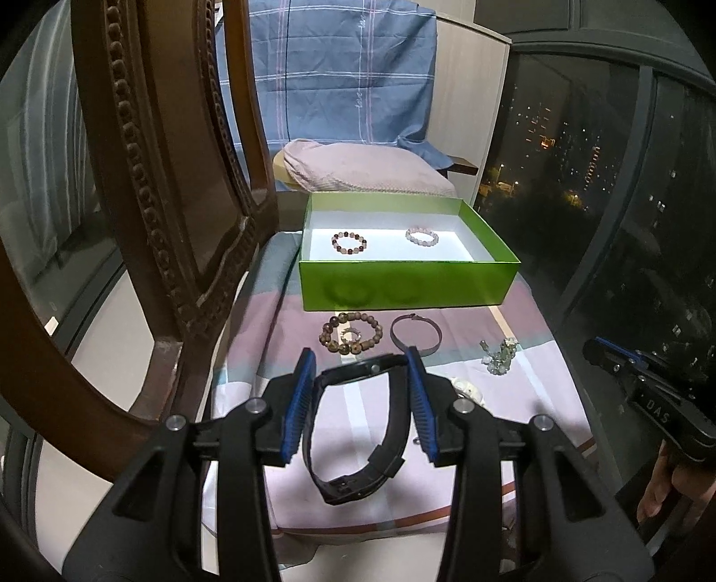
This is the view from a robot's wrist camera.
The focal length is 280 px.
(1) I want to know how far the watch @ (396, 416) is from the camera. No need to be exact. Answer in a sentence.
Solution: It's roughly 11 cm from the lens.
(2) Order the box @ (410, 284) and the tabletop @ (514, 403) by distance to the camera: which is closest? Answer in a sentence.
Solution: That would be the tabletop.
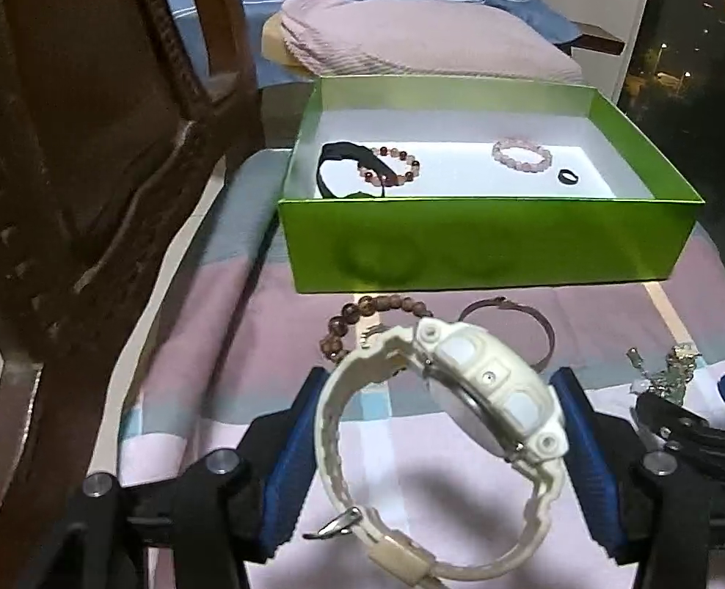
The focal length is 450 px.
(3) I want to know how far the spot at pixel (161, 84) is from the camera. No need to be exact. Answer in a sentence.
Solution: It's roughly 22 cm from the lens.
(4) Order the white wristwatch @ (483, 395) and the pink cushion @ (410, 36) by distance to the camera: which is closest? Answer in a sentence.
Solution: That would be the white wristwatch.
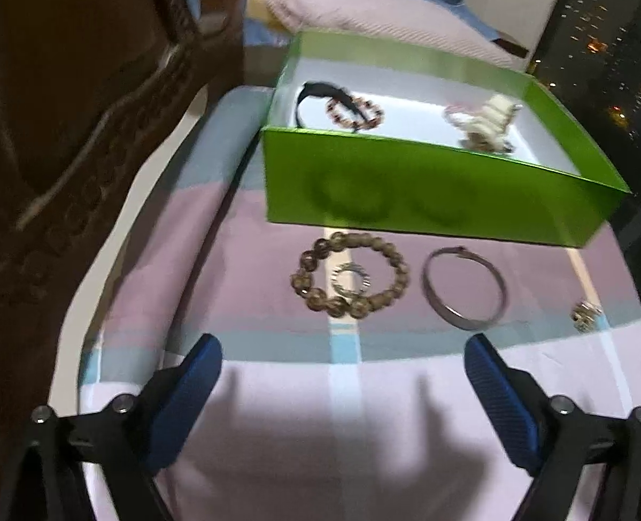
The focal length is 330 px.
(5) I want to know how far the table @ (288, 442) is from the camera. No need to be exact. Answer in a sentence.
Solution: It's roughly 14 cm from the lens.
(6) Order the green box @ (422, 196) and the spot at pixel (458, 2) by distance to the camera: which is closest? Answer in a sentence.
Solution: That would be the green box @ (422, 196).
